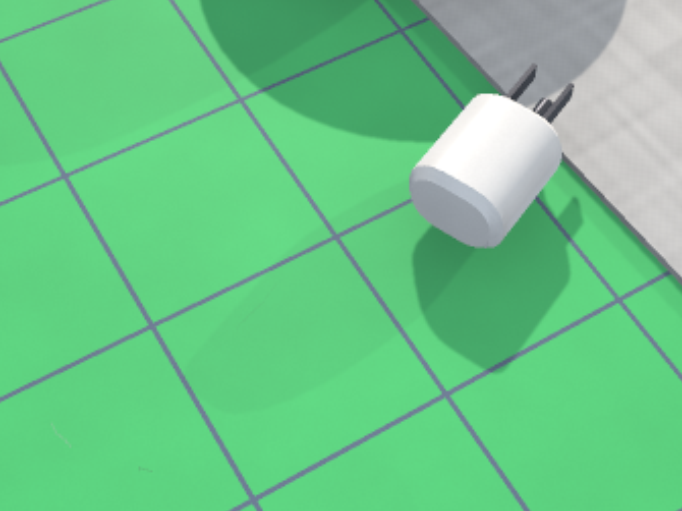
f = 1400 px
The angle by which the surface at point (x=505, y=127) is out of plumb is 90°.
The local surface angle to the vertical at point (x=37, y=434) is 90°.
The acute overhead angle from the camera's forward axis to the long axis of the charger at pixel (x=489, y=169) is 34°.
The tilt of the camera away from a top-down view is 33°.
